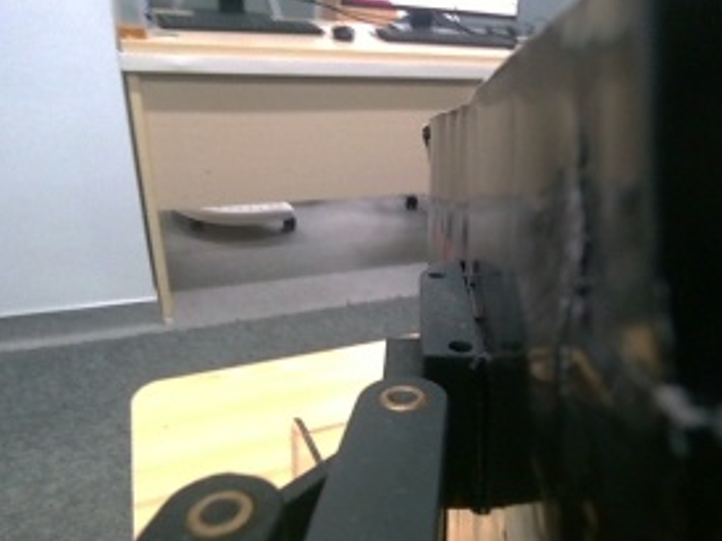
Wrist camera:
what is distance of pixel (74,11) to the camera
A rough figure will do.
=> about 126 centimeters
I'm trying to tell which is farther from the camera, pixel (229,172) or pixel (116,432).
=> pixel (229,172)
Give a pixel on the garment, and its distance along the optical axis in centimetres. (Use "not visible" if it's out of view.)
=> not visible
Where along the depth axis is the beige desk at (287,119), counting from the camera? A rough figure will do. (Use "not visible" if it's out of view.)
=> about 151 centimeters
